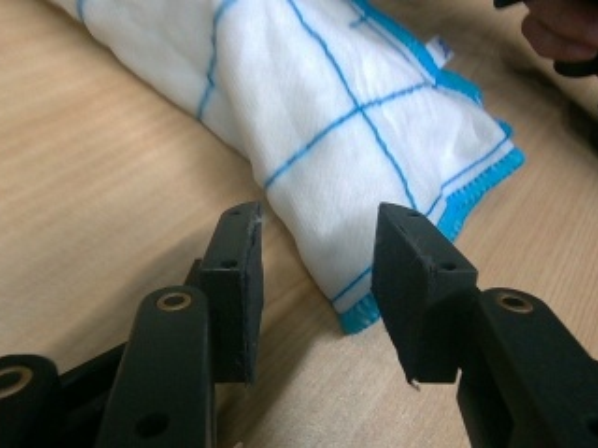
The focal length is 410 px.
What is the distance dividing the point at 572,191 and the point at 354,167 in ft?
0.474

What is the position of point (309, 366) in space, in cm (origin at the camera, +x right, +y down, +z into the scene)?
(0.3, 4.0, 11.4)

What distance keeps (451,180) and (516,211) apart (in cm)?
5.2

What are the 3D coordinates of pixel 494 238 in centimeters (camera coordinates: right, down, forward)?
(7.8, 0.6, 16.5)

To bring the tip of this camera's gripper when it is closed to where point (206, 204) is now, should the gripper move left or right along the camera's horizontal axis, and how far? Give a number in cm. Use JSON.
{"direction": "left", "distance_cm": 3.4}

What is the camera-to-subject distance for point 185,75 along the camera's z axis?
0.444 feet

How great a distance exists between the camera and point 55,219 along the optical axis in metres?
0.107

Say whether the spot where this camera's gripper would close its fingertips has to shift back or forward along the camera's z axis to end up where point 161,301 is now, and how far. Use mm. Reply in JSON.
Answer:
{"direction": "back", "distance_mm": 47}

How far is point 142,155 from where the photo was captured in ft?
0.413

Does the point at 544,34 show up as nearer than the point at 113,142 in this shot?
No

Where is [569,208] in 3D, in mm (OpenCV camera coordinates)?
(126, -7, 193)

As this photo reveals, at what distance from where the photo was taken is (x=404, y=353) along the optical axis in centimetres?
8.1

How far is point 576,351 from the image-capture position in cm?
5.9

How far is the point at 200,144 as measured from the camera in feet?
0.446

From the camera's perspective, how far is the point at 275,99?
128 mm

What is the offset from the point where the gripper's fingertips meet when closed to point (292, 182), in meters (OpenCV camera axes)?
(-0.007, -0.019, -0.002)

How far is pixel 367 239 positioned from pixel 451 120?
0.253ft

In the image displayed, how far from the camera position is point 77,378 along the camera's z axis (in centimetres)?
6.1

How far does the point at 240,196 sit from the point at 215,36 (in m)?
0.052

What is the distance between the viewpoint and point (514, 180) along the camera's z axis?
0.618 feet

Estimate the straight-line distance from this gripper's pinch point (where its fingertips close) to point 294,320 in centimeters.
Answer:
2.2

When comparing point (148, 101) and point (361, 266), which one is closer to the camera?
point (361, 266)

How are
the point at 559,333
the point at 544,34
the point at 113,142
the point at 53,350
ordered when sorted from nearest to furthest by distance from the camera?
1. the point at 559,333
2. the point at 53,350
3. the point at 113,142
4. the point at 544,34

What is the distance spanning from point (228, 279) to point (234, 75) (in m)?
0.079

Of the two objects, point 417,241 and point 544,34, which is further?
point 544,34

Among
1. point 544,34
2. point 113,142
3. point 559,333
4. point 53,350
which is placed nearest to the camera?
point 559,333

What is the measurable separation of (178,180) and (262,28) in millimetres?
56
